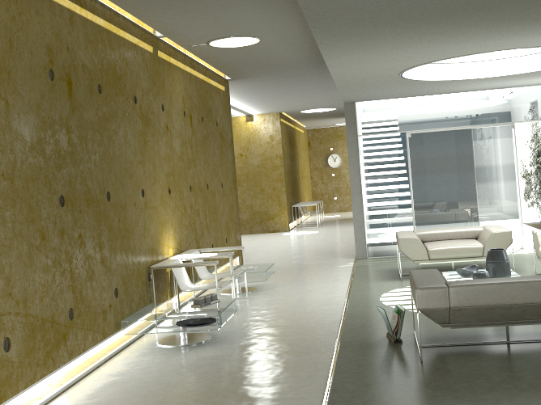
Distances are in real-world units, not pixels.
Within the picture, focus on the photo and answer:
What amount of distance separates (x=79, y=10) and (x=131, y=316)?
2.85 meters

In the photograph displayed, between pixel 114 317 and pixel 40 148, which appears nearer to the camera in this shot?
pixel 40 148

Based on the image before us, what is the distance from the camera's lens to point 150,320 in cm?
659

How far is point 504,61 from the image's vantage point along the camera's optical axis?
1006 cm

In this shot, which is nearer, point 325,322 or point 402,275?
point 325,322

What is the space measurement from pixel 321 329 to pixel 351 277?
10.8 ft

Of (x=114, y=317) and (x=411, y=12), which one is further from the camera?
(x=114, y=317)

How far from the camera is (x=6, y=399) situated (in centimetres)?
469

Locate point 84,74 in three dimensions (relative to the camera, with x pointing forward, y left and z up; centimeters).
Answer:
(632, 164, 113)

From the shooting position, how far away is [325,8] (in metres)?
5.19

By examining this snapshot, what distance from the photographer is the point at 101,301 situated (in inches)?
250

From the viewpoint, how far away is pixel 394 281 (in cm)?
954

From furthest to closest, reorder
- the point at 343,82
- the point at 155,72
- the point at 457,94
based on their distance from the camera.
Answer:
1. the point at 457,94
2. the point at 343,82
3. the point at 155,72

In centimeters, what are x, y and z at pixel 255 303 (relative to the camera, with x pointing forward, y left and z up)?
(874, 18, -122)

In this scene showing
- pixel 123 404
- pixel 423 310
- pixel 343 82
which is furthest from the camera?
pixel 343 82

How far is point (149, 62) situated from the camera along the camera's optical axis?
8221mm

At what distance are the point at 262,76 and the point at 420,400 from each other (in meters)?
8.72

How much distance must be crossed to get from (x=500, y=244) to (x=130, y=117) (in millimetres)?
5055

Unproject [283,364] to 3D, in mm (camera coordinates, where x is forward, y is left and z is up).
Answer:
(5781, -101, -1300)

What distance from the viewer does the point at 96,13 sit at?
6.70m

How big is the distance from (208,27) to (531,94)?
20.3 ft

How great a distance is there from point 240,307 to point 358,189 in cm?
446

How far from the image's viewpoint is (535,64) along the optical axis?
9.84 m
